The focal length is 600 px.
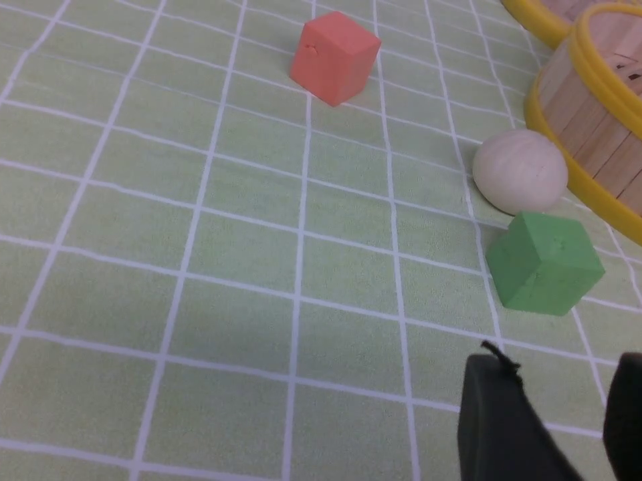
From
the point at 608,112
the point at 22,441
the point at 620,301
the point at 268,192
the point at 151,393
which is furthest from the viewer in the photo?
the point at 608,112

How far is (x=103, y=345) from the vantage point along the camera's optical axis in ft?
0.704

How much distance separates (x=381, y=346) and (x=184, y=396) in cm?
8.5

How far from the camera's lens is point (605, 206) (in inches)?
14.65

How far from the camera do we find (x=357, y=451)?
8.64 inches

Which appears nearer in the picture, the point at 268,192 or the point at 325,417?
the point at 325,417

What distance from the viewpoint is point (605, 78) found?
356 millimetres

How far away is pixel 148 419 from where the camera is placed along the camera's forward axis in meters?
0.202

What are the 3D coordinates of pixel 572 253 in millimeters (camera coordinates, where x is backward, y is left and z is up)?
(-281, -117, -6)

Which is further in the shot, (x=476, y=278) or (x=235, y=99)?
(x=235, y=99)

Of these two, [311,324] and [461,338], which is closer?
[311,324]

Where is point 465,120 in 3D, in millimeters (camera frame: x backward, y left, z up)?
(-399, -95, 79)

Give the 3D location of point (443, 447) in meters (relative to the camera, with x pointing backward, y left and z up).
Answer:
(-0.233, -0.047, -0.080)

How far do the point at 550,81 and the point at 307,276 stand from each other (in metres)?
0.246

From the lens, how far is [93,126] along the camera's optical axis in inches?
11.17

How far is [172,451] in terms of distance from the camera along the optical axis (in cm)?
19.8

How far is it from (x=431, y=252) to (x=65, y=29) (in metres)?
0.225

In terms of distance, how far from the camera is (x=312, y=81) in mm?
356

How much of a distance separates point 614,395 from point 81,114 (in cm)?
25.7

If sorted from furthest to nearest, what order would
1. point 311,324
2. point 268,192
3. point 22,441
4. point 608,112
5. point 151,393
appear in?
point 608,112 → point 268,192 → point 311,324 → point 151,393 → point 22,441

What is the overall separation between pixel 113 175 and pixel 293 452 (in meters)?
0.143

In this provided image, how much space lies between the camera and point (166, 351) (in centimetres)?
22.1

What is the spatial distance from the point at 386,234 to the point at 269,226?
0.202 ft
